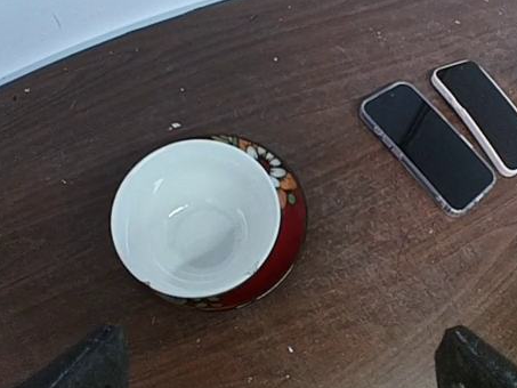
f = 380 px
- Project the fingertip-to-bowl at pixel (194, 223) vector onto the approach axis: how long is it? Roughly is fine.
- about 182mm
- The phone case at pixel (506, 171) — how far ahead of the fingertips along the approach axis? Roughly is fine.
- about 253mm
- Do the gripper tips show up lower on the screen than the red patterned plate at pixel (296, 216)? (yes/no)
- yes
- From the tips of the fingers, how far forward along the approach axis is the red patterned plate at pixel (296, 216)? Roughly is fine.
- about 199mm
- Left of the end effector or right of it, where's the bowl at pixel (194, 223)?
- left
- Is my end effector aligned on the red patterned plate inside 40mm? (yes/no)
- no
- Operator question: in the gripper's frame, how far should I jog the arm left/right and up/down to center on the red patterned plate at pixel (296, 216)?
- 10mm to the right / 87mm down
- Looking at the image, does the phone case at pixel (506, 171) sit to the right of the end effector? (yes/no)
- yes
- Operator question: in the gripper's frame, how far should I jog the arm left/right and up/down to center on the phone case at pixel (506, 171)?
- 232mm to the right / 75mm down
